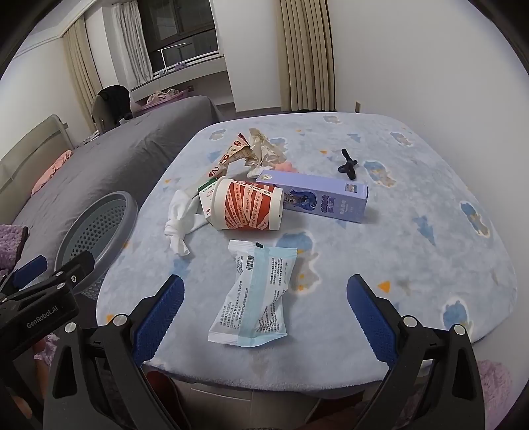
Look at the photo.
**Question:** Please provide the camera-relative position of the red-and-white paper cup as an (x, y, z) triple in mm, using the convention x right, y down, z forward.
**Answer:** (-28, -24, 235)

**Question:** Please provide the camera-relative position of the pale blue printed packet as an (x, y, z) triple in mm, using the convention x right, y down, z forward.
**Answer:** (-13, 81, 170)

